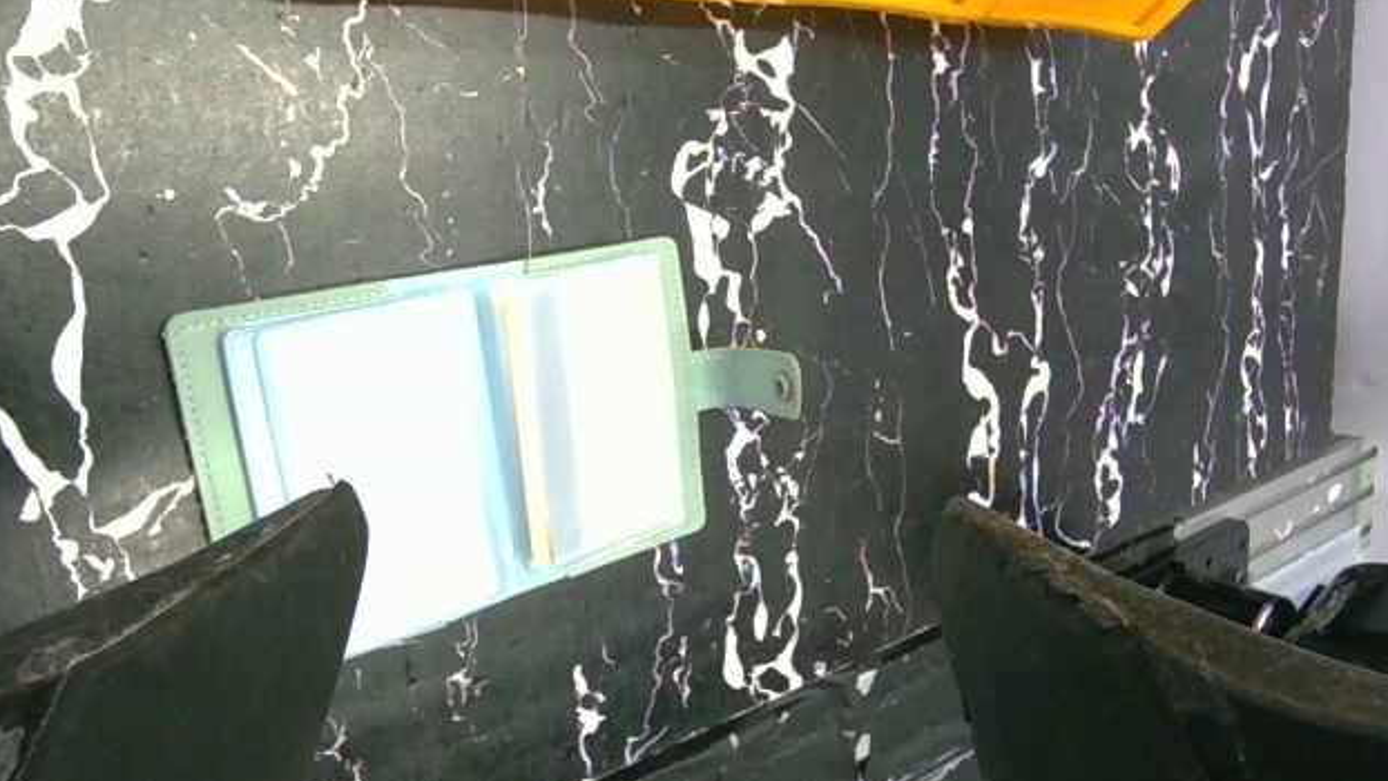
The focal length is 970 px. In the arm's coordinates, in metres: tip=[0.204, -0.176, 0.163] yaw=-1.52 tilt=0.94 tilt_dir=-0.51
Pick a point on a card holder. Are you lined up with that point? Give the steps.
Card holder: pixel (494, 391)
Where the gripper would land if it went straight down: (343, 406)
Gap right in the image ~ 0.046 m
Gap up in the image ~ 0.001 m
Image right, in the arm's axes = (cos(yaw), sin(yaw)) = (cos(-1.52), sin(-1.52)) = (0.051, -0.999)
Image up, in the arm's axes = (-sin(yaw), cos(yaw)) = (0.999, 0.051)
Move = gap right * image right + gap up * image up = 0.046 * (0.051, -0.999) + 0.001 * (0.999, 0.051) = (0.003, -0.046) m
New position = tip + move = (0.204, -0.176) + (0.003, -0.046) = (0.207, -0.222) m
Distance to move = sqrt(0.003**2 + (-0.046)**2) = 0.046 m
Lined up (within 0.02 m)? 0.046 >= 0.02, so no
